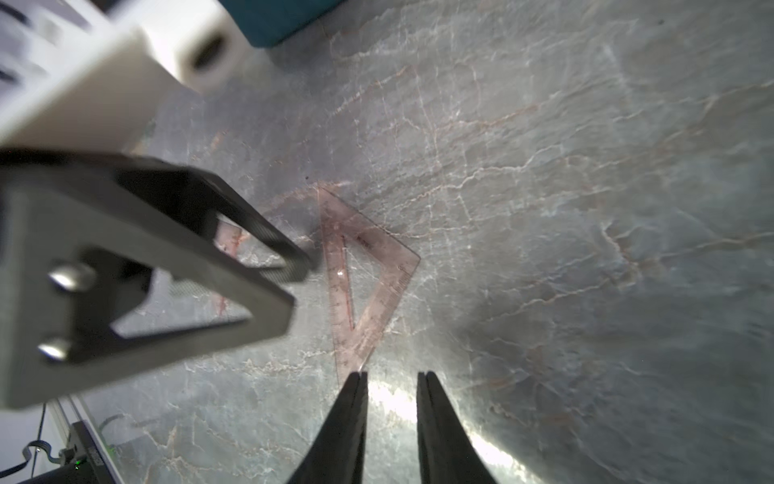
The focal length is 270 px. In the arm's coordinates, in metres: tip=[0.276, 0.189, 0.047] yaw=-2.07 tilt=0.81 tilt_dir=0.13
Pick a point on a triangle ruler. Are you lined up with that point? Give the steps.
Triangle ruler: at (348, 227)
Going straight down, the gripper lands at: (433, 364)
Offset right in the image ≈ -0.052 m
Offset up in the image ≈ 0.065 m
Image right, in the arm's axes = (cos(yaw), sin(yaw)) = (cos(-2.07), sin(-2.07)) = (-0.479, -0.878)
Image up, in the arm's axes = (-sin(yaw), cos(yaw)) = (0.878, -0.479)
Move = offset right × image right + offset up × image up = -0.052 × (-0.479, -0.878) + 0.065 × (0.878, -0.479) = (0.082, 0.015) m
Target = tip + move = (0.276, 0.189) + (0.082, 0.015) = (0.358, 0.204) m
Distance to move = √(0.082² + 0.015²) = 0.083 m
Lined up (within 0.02 m)? 0.083 ≥ 0.02, so no
